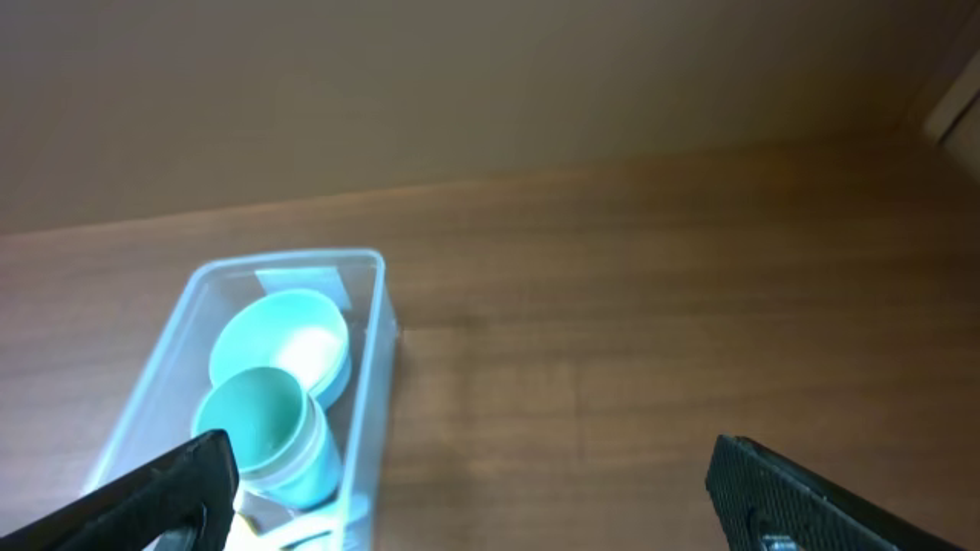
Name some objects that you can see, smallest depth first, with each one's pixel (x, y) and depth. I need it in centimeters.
- teal cup: [284, 449], 31.9 cm
- clear plastic bin: [156, 418], 38.8 cm

